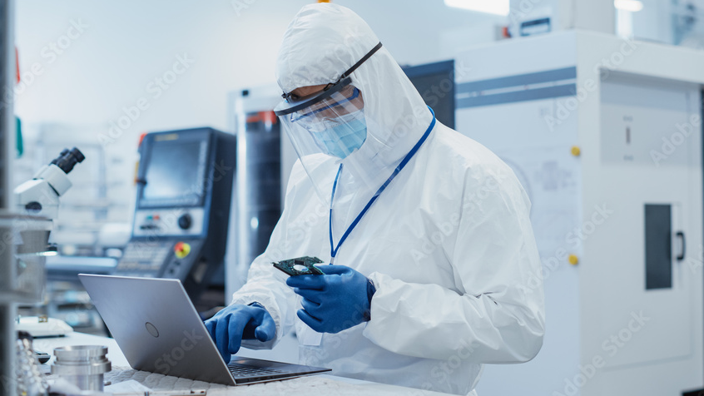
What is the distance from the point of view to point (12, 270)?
34.4 inches

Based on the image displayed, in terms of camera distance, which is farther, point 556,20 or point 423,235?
point 556,20

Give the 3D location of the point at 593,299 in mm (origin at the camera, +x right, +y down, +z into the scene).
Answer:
(954, 399, 2778)

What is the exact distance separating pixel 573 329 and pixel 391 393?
1734 millimetres

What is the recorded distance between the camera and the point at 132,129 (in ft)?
18.6

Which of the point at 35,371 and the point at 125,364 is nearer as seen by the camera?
the point at 35,371

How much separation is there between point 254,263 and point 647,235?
1.96m

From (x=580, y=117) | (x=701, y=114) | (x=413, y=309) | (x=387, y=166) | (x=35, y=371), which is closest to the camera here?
(x=35, y=371)

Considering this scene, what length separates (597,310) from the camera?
2803 millimetres

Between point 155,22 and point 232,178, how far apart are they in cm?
274

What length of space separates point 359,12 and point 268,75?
0.98 metres

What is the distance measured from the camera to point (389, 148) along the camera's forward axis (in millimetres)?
1599

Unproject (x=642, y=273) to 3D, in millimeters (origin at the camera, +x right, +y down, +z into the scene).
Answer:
(1243, 323, 3013)

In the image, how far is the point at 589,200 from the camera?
276cm

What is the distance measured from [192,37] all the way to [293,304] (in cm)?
457

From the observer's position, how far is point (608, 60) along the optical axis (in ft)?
9.26

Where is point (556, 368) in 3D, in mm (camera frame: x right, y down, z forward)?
(790, 658, 2726)

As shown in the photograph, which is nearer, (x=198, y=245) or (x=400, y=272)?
(x=400, y=272)

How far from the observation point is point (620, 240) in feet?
9.59

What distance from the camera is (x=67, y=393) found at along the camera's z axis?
1.01m

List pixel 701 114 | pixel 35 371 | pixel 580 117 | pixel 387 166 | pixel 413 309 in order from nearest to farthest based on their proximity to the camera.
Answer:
pixel 35 371 < pixel 413 309 < pixel 387 166 < pixel 580 117 < pixel 701 114

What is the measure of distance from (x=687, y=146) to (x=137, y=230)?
2.61m

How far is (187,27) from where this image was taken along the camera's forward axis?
19.2ft
